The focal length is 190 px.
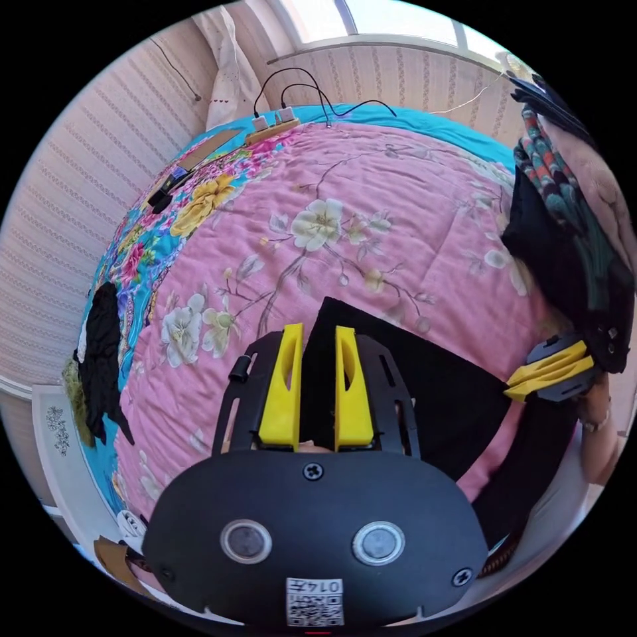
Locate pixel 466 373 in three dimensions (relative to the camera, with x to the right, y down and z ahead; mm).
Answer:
(171, 56, 177)

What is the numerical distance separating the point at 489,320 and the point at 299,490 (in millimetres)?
275

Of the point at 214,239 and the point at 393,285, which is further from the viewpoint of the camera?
the point at 214,239

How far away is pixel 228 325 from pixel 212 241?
0.21 meters

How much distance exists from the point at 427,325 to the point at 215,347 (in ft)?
0.98

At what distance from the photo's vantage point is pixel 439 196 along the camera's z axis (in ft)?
0.82

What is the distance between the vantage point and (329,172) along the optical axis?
0.984 ft

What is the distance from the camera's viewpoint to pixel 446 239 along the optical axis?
0.23 meters

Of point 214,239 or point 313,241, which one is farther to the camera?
point 214,239

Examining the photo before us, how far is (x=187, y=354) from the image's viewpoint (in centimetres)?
27.1

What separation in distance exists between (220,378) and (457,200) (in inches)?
19.87

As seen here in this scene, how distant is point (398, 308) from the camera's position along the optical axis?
0.22m

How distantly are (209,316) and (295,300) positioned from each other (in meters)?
0.15

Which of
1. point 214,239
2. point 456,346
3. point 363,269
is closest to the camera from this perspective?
point 456,346

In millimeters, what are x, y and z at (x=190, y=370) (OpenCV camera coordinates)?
(-220, 75, 265)

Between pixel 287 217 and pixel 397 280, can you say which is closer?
pixel 397 280

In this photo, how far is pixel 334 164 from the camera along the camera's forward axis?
305 mm

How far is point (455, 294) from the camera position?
0.21 m

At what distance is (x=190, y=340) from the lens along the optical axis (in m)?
0.27

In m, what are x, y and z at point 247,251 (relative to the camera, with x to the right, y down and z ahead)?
(-0.125, -0.127, 0.290)

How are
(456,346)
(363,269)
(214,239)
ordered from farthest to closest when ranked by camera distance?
(214,239) → (363,269) → (456,346)

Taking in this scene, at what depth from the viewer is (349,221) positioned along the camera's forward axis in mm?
263

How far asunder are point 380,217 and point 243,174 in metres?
0.43
